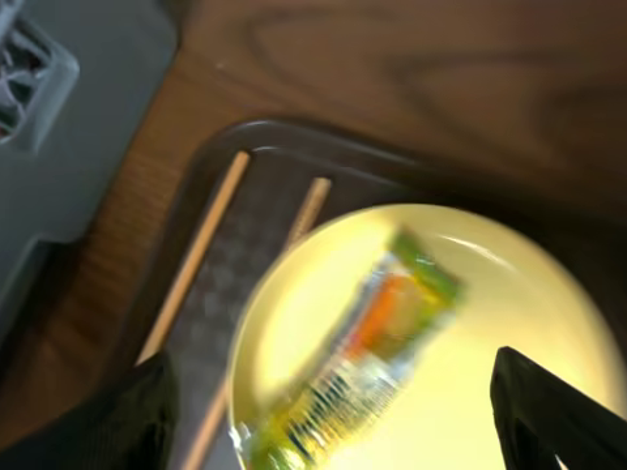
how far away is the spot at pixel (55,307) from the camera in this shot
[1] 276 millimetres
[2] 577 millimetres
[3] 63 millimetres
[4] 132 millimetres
1
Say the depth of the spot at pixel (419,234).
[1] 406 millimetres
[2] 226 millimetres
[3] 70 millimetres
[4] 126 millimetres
2
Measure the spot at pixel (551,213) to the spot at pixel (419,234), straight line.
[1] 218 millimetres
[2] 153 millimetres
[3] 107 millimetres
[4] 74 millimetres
4
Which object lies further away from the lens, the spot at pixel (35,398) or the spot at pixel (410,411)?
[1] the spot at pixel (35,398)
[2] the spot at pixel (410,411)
1
